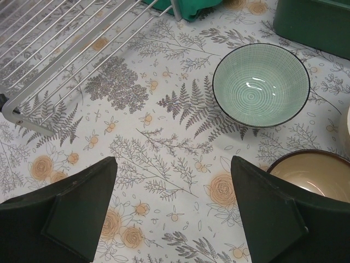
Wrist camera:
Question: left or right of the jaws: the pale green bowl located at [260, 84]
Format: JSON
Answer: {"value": "right"}

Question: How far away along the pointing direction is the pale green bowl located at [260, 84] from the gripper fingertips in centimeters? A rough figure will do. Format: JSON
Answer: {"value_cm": 16}

